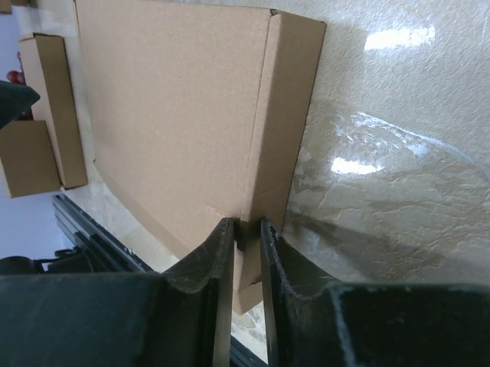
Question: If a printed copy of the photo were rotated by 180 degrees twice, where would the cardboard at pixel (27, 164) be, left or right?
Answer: Left.

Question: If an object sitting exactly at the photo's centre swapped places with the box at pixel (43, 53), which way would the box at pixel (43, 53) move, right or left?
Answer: Right.

